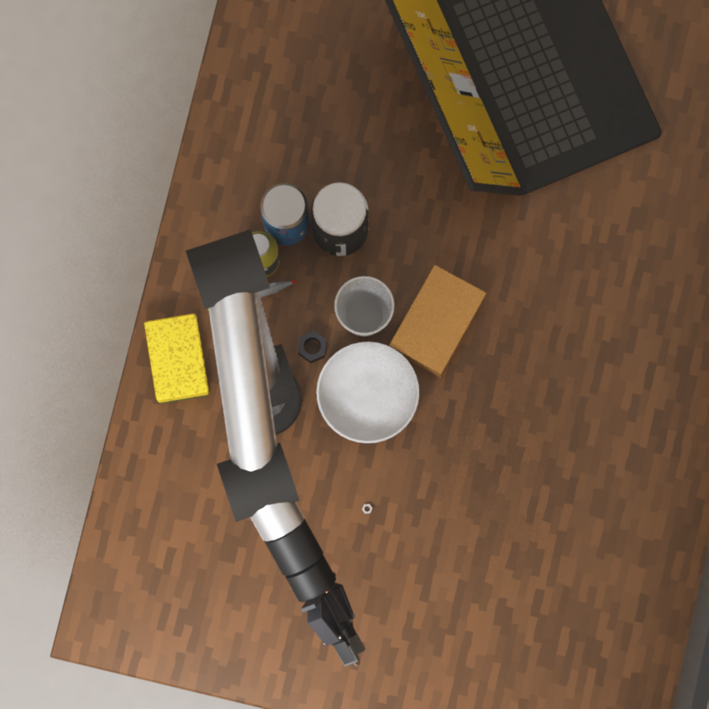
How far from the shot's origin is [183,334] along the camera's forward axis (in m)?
4.08

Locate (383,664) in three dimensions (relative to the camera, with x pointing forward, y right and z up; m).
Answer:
(4.030, 0.041, -0.435)

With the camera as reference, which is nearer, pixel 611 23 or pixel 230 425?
pixel 230 425

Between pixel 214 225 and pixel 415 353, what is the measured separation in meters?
0.35

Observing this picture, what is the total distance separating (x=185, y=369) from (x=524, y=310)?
0.49 meters

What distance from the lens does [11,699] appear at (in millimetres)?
4700

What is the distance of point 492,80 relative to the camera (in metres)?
4.16

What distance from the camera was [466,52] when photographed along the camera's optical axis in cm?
416.5

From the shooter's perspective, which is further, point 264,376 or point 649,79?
point 649,79

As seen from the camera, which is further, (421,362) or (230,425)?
(421,362)

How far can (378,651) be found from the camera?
4.03 m

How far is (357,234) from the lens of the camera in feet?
13.18

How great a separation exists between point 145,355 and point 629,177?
74.2 cm

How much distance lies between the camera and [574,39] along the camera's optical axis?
416.7cm

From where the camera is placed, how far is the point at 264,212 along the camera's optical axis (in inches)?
158.05

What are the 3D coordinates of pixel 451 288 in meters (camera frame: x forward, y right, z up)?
(4.085, 0.138, 0.093)

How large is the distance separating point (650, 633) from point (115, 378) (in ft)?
3.81

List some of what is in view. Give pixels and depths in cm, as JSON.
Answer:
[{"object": "bowl", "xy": [367, 392], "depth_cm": 409.0}, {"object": "cup", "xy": [364, 305], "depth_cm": 411.1}]
